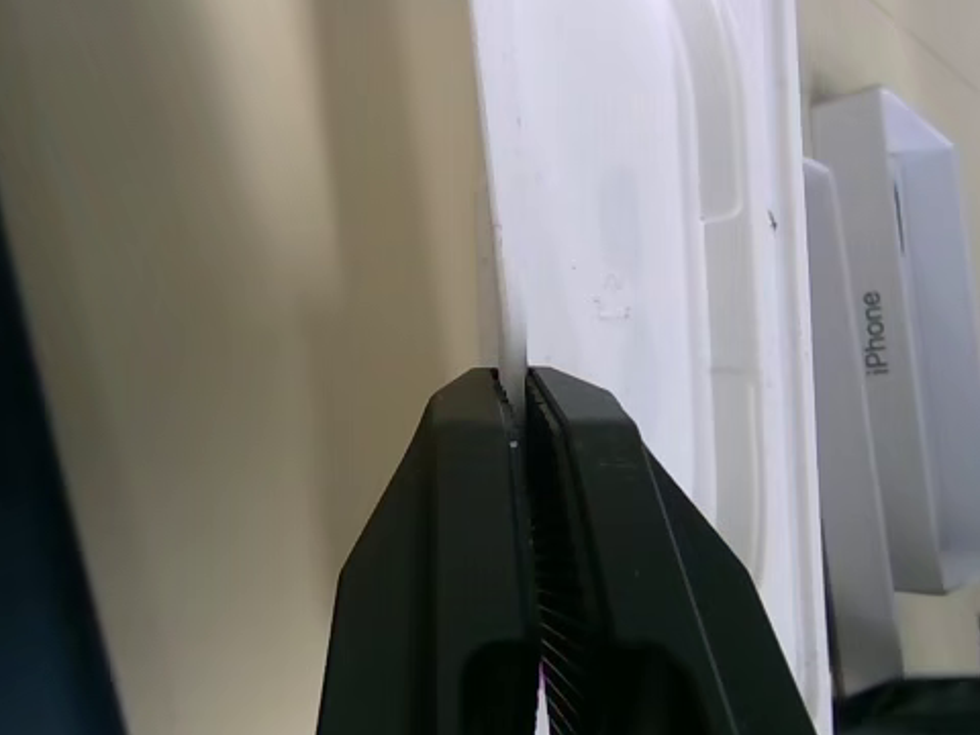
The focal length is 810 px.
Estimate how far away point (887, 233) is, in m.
0.277
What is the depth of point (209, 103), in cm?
12.0
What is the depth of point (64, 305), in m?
0.103
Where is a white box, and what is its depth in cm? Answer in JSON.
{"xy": [934, 337], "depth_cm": 33.4}
